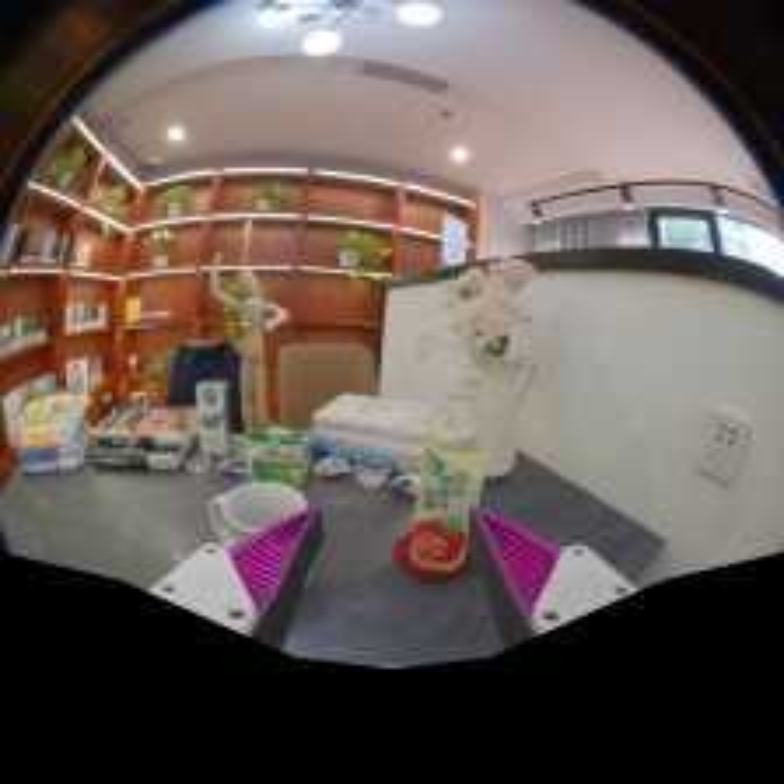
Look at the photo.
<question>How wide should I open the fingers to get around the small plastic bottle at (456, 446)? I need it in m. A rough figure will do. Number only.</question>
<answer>0.05</answer>
